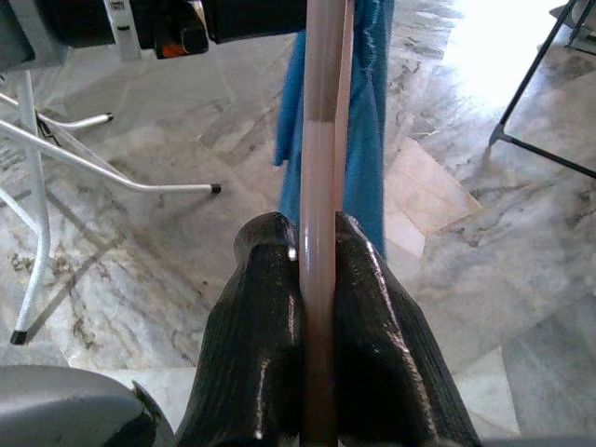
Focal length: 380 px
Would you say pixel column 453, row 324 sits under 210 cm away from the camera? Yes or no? Yes.
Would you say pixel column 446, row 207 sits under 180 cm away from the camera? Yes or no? Yes.
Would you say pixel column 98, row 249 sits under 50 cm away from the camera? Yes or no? No.
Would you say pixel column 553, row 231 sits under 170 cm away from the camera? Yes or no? Yes.
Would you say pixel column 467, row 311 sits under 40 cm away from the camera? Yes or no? No.
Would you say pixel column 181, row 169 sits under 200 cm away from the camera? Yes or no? Yes.
